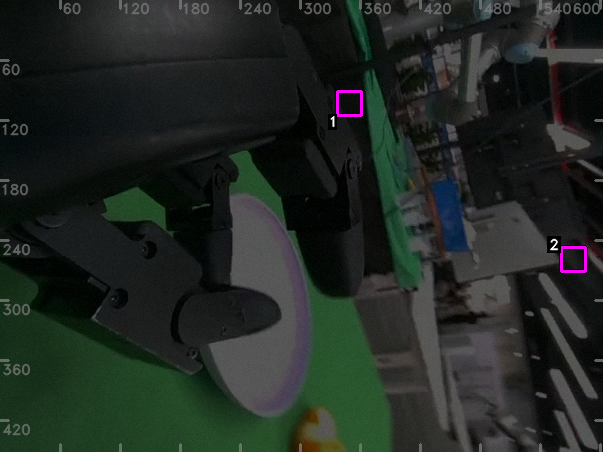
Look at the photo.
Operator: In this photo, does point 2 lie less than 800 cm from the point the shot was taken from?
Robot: Yes
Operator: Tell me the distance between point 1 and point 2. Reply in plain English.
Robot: 355 cm
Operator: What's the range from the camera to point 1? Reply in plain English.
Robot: The depth is 93 cm.
